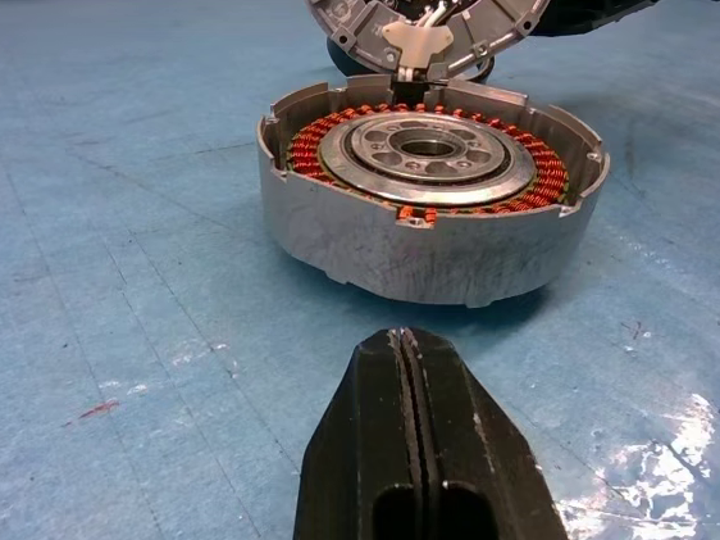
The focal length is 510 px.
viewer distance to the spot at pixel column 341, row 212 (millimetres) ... 110
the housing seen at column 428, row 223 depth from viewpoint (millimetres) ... 105
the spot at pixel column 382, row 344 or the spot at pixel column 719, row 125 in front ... spot at pixel column 382, row 344
